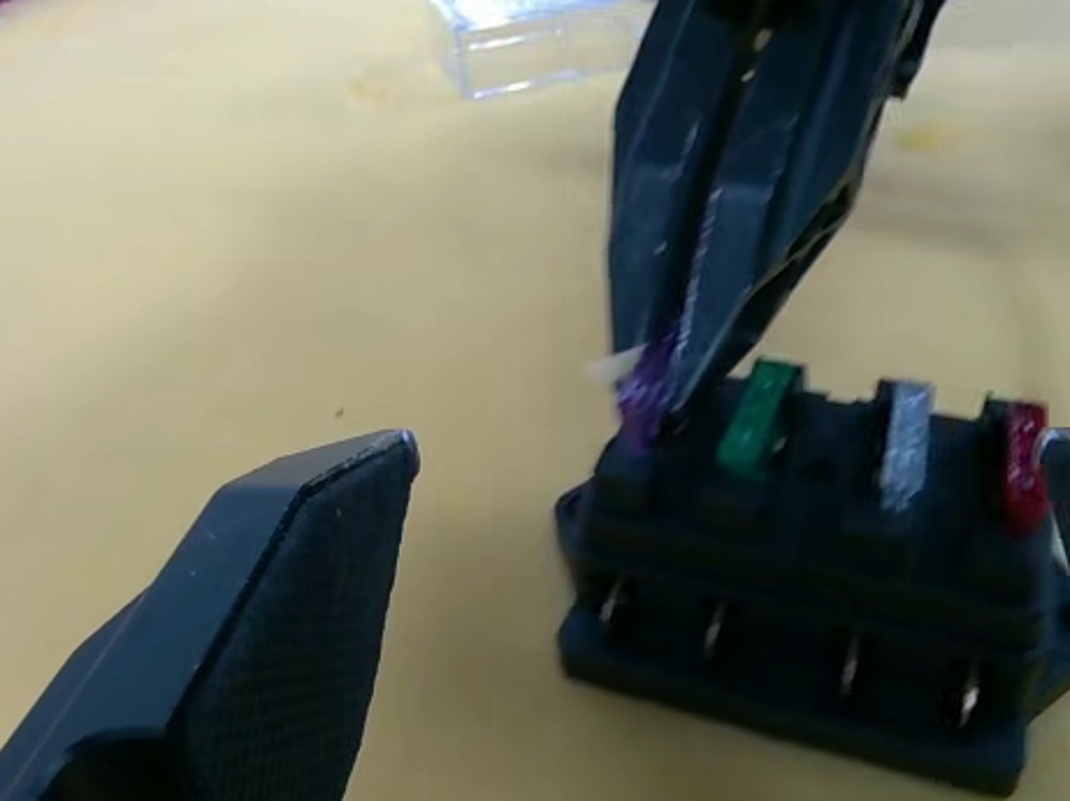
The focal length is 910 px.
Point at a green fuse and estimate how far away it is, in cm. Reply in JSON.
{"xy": [757, 430], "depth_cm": 13.0}
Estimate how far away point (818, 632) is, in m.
0.131
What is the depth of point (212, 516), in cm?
7.3
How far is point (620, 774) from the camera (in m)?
0.124
